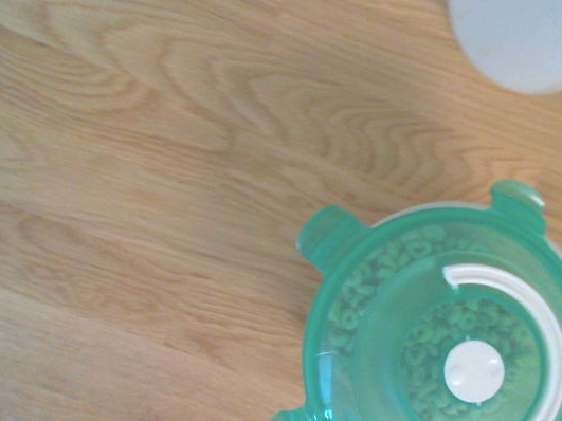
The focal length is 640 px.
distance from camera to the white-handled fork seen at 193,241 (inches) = not in the image
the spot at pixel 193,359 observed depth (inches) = 16.3
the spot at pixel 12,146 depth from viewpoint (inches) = 15.7
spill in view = no
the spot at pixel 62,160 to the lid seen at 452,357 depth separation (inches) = 4.0
